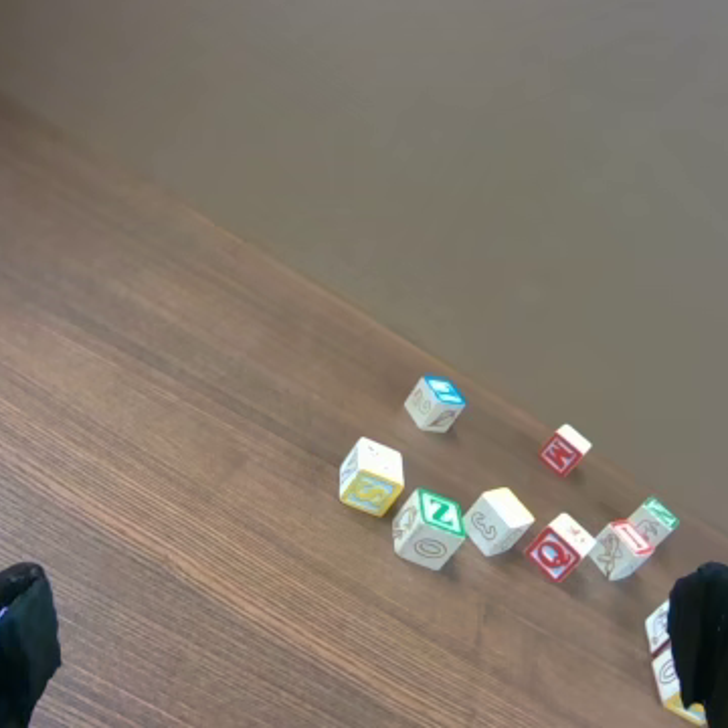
Operator: Could you tell me the width of the cream cube @ (500, 518)?
Robot: around 40 mm
Operator: How far should the jaws open to grab the shell-and-W cube @ (427, 522)?
Robot: around 41 mm
Operator: Along the viewing direction, how far away is the shell-and-W cube @ (427, 522)?
Robot: around 369 mm
Operator: how far away is the yellow-faced cube @ (373, 464) from the camera in this shot
Robot: around 390 mm
Operator: Camera distance of the cream cube @ (500, 518)?
Robot: around 416 mm
